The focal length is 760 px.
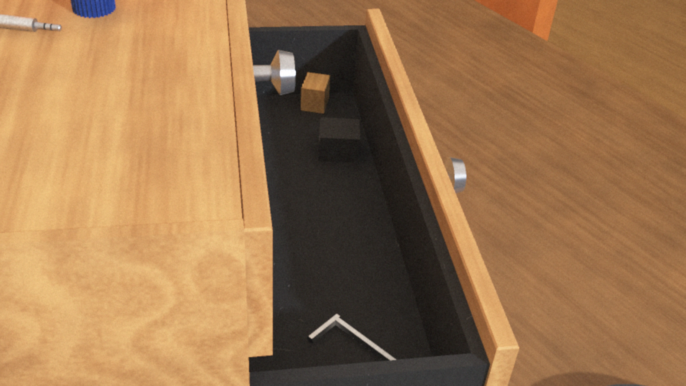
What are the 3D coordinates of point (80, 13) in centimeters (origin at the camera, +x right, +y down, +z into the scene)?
(-14.4, -9.8, 41.8)

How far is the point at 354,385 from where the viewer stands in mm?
386

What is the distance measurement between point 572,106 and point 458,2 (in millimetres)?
284

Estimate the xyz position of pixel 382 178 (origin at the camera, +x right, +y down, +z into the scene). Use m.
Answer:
(0.031, -0.011, 0.597)

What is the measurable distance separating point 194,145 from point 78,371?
0.361ft

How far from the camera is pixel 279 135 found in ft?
2.128

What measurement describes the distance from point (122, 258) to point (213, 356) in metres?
0.071

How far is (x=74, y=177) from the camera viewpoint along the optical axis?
1.026 ft

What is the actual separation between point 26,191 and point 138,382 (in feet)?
0.327

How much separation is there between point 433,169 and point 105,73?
21.5 centimetres

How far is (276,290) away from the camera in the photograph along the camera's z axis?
1.674ft

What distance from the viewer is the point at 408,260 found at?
525mm

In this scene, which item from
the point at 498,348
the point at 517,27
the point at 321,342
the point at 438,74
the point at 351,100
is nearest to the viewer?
the point at 498,348

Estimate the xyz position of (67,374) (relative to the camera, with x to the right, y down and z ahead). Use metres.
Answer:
(-0.120, 0.079, 0.332)

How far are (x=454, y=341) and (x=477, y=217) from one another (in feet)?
1.049

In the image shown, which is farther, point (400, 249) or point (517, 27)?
point (517, 27)

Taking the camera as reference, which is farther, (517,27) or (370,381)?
(517,27)

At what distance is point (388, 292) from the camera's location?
20.26 inches

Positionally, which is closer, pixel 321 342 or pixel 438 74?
pixel 321 342

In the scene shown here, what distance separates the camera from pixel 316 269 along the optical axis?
52.8 centimetres

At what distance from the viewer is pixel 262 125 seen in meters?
0.658

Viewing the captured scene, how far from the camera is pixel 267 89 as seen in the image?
69.2 cm

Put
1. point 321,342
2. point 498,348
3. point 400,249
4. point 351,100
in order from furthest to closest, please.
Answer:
point 351,100, point 400,249, point 321,342, point 498,348
